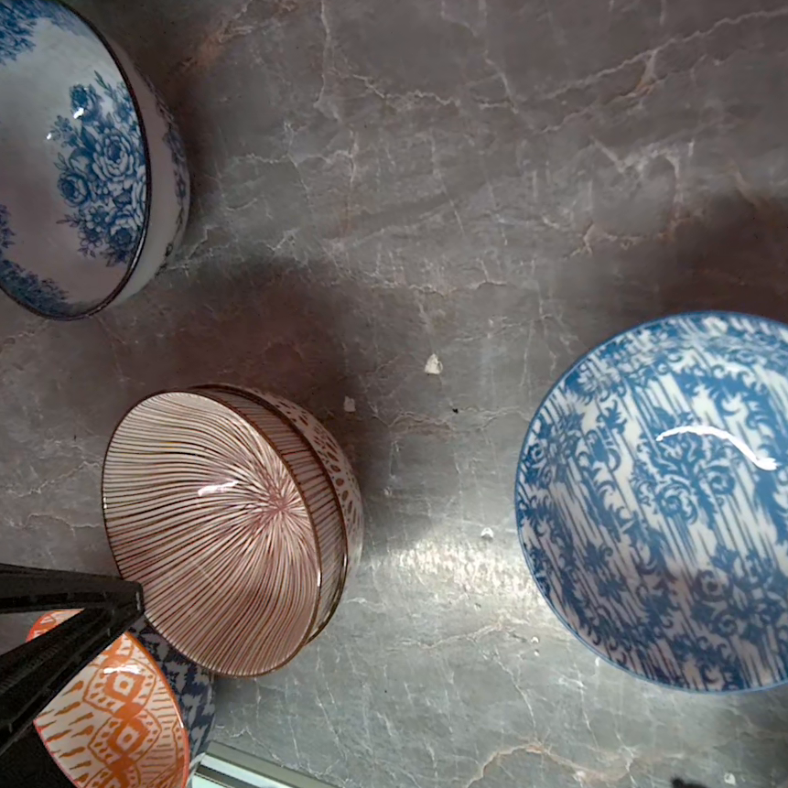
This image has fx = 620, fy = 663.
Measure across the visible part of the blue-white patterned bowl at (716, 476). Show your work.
Actual size ≈ 11.6 cm
Opposite edges: (715, 312), (715, 691)
Size in the image = 691 − 312 = 379 px
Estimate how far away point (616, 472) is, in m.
0.24
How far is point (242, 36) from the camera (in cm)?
27.1
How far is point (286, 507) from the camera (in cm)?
28.7
